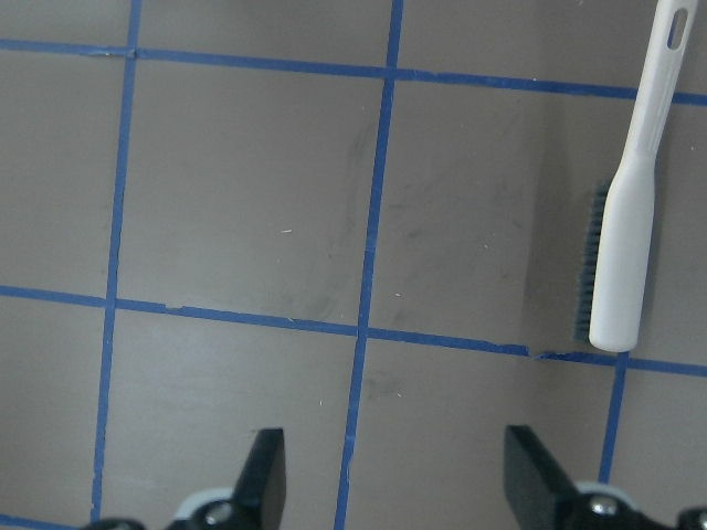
### In the eye-in-hand camera, how far vertically is the brush from the gripper's approach line?
Viewed through the wrist-mounted camera, the brush is displaced vertically from the gripper's boresight by 0.8 centimeters up.

### The gripper needs to line up with the brush; what side-to-side move does that take?
The lateral offset of the brush from the gripper fingertips is 19.1 centimeters to the right.

### How far to go forward till I'm level with the brush?
To be level with the brush, the gripper must still advance 24.9 centimeters.

